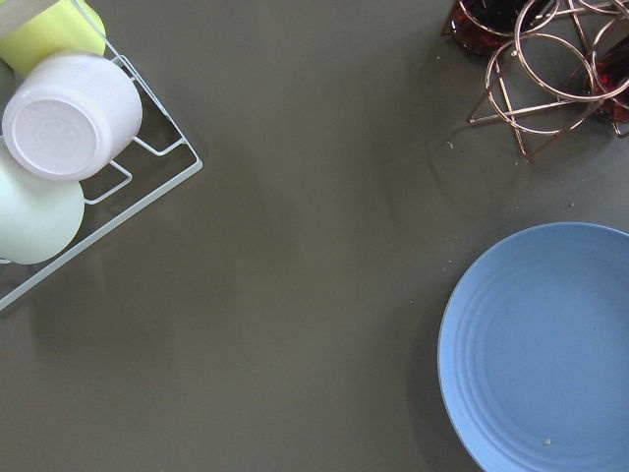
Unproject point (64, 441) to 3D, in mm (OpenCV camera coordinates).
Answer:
(-210, 170, 381)

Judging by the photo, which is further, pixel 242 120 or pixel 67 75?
pixel 242 120

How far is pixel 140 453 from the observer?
1.240 feet

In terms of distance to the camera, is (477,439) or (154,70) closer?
(477,439)

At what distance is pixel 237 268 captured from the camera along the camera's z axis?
0.401 m

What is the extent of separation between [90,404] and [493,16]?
0.467m

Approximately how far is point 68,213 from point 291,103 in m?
0.215

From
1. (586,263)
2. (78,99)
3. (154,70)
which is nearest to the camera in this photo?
(78,99)

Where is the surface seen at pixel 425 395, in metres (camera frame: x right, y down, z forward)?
(0.092, 0.132, 0.382)

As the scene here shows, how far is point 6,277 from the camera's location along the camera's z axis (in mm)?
401

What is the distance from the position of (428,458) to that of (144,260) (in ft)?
0.962

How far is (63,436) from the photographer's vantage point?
1.251ft

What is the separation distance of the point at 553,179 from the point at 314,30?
261mm

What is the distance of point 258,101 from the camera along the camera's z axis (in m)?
0.425

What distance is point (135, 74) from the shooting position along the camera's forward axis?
0.418 metres

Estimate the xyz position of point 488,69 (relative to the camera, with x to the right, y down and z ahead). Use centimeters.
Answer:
(14.3, -13.8, 37.3)

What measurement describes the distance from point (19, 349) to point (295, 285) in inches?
9.66

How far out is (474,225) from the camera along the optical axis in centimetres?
40.3

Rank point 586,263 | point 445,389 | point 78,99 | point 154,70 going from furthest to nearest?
point 154,70 → point 586,263 → point 445,389 → point 78,99

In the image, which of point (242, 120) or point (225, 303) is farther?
point (242, 120)

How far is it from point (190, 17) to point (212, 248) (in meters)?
0.227

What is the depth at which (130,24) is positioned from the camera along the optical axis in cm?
44.0

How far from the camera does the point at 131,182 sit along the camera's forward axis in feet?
1.355
